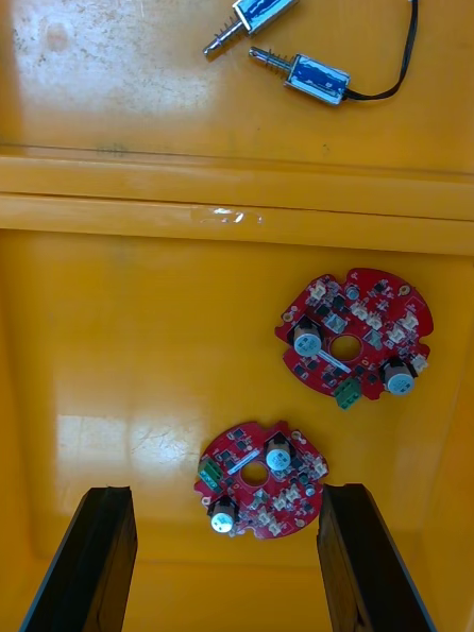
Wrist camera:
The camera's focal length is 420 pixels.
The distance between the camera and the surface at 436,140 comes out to 22.9cm.
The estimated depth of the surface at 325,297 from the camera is 24.7cm.
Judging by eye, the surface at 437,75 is 21.8cm from the camera.
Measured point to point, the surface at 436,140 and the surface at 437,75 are 3.3cm apart.
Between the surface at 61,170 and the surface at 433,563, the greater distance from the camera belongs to the surface at 433,563.
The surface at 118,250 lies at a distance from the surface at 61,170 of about 7.9cm.
